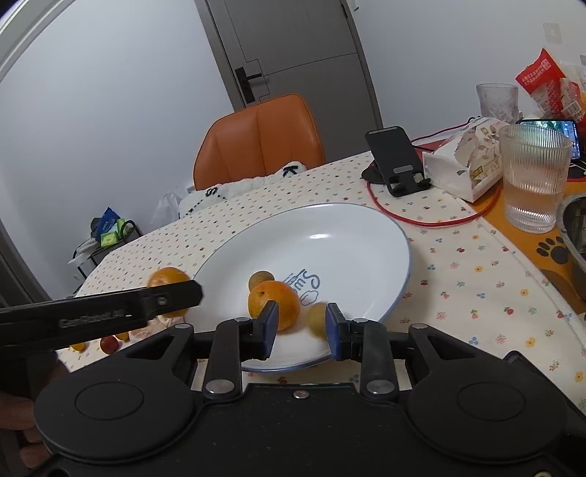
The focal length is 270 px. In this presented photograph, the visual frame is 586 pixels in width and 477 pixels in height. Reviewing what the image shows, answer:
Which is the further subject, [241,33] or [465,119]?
[241,33]

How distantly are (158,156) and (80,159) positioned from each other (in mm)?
695

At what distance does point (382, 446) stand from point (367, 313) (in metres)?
0.166

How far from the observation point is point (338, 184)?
0.447m

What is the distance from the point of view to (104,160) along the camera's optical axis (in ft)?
5.027

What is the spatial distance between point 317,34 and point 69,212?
229.6cm

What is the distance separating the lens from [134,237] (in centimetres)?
176.4

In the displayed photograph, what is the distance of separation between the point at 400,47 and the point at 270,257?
4.273 feet

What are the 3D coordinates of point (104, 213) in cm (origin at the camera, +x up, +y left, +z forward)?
(20.9, 145.5, 163.9)

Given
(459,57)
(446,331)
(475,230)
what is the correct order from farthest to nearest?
1. (459,57)
2. (475,230)
3. (446,331)

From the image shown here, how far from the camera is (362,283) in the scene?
235 mm

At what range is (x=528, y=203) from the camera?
0.210m

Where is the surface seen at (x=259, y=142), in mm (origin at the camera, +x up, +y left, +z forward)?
(324, 137, 847)

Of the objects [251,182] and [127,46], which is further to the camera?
[127,46]

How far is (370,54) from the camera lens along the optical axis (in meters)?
1.353

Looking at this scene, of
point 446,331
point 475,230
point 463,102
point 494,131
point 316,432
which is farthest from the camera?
point 463,102

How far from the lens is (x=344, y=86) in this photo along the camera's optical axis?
1542mm

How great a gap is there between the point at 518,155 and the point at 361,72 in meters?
1.655

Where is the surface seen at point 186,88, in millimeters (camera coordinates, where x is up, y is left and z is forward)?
(964, 726, 1421)

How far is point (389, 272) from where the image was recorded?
0.702 feet

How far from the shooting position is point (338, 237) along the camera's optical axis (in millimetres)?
290

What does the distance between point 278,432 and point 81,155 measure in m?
2.264

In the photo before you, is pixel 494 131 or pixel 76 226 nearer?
pixel 494 131
